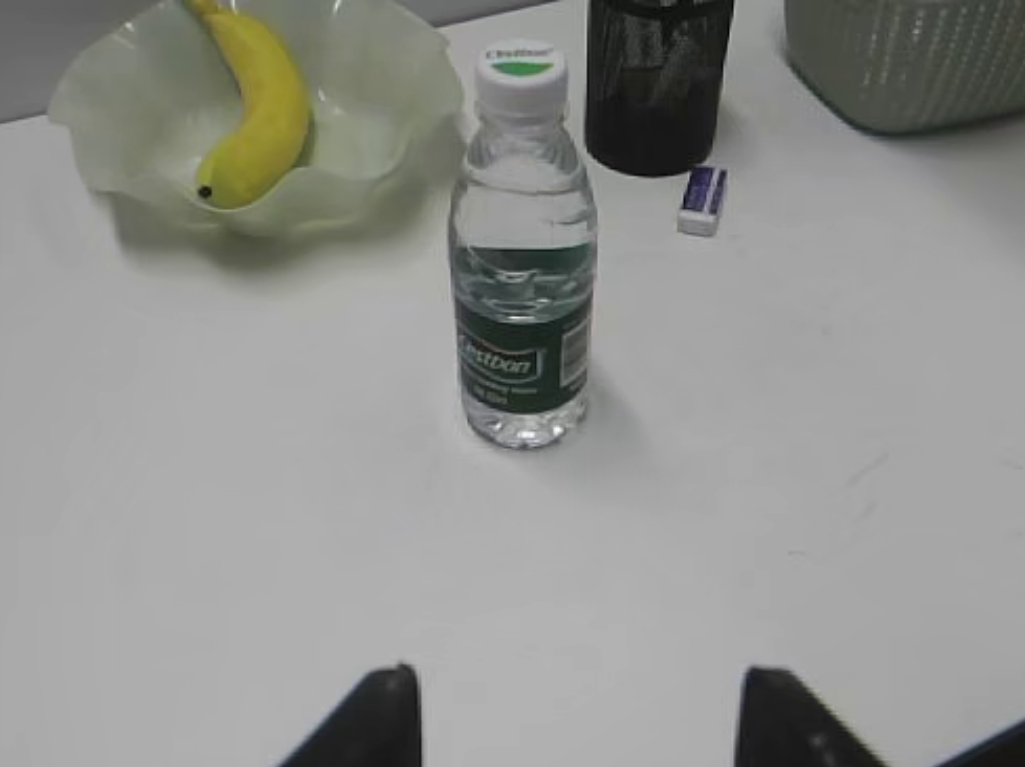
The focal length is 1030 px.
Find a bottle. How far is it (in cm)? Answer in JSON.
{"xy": [522, 204], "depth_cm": 35.6}
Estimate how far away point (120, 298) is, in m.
0.518
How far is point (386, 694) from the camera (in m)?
0.108
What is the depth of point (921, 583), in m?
0.416
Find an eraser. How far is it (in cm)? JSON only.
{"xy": [701, 210], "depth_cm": 55.8}
